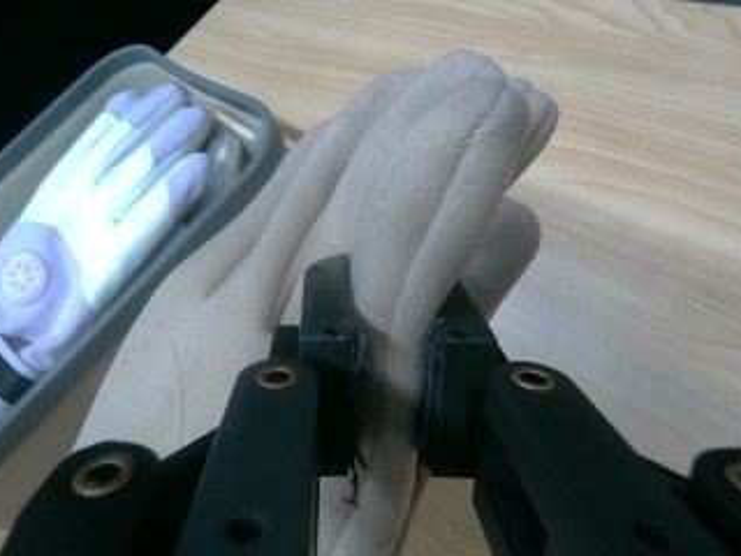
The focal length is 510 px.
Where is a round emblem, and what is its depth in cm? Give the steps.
Position in the image: (24, 279)
Edges: (24, 251), (24, 304)
Apparent size = 304 − 251 = 53 px
Physical size ≈ 3.0 cm
Depth = focal length × physical size / apparent size = 510 × 3.0 / 53 = 28.9 cm
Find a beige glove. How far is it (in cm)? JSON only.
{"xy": [390, 184], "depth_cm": 8.9}
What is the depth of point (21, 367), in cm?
25.9
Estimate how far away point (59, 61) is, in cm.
52.1
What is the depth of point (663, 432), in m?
0.200
